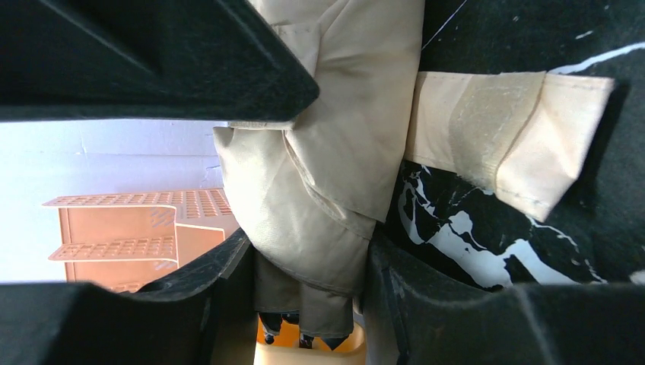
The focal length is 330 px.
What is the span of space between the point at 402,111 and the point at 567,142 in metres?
0.048

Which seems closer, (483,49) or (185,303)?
(185,303)

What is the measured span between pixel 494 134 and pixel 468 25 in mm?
31

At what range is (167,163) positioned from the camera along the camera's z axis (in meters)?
0.609

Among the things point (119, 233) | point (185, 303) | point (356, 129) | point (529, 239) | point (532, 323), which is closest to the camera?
point (532, 323)

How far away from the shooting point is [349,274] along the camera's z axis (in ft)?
0.362

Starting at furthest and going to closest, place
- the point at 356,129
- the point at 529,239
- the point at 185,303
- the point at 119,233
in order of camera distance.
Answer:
1. the point at 119,233
2. the point at 356,129
3. the point at 529,239
4. the point at 185,303

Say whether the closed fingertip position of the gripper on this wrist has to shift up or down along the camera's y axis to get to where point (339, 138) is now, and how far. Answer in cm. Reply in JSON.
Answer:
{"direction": "up", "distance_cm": 3.2}

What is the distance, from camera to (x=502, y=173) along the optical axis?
8.2cm

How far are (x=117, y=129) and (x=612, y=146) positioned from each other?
63.3 cm

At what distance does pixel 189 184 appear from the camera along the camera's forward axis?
645 mm

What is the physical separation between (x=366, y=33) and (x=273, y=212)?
0.059 m

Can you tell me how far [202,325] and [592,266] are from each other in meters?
0.081

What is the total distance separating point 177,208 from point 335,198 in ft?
1.313

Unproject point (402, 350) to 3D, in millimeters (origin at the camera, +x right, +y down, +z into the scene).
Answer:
(20, 38, 74)

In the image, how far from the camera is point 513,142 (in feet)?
0.261

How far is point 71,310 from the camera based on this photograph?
0.035 metres

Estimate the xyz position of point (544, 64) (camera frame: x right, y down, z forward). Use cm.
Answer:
(5.0, -2.7, 7.2)

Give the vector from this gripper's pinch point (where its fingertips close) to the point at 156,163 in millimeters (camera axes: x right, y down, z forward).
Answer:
(-292, -59, 452)

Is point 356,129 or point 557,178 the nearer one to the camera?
point 557,178

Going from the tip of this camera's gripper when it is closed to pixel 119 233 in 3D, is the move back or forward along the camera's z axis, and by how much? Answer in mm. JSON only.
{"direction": "forward", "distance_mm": 421}

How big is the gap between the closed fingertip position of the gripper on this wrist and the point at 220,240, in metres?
0.227

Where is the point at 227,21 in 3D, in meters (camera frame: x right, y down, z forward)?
(-0.018, -0.032, 0.065)

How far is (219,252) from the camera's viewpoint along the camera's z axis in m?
0.102

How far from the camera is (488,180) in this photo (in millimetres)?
87

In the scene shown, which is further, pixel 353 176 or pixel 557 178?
pixel 353 176

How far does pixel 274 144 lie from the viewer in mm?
96
